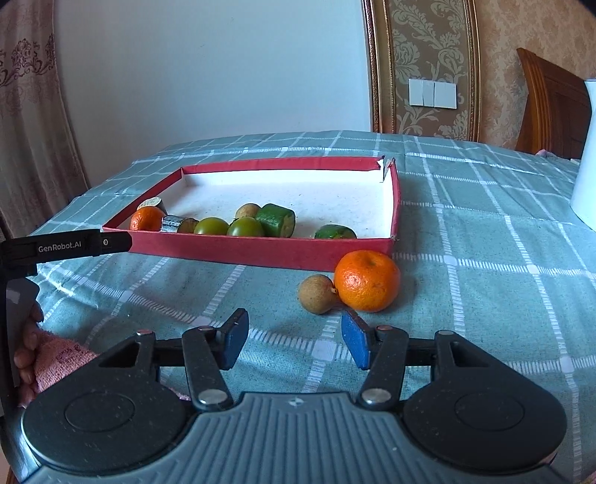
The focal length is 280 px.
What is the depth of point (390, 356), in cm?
7.3
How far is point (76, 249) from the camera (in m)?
0.144
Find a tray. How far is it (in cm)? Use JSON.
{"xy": [346, 190], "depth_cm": 33.0}
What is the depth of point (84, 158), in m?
0.918
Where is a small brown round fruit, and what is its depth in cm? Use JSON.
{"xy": [317, 296], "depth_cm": 17.3}
